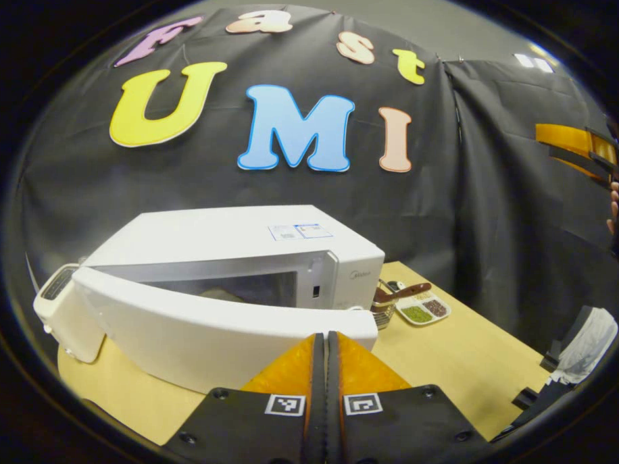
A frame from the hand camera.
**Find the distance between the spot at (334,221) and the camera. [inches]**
16.7 inches

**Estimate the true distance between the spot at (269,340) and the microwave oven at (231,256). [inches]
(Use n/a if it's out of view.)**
5.7 inches

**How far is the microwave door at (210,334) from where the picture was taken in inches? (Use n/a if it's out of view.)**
5.0 inches

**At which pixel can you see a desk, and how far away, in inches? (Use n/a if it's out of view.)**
(467,358), 12.7 inches

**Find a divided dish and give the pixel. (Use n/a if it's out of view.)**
(423,308)

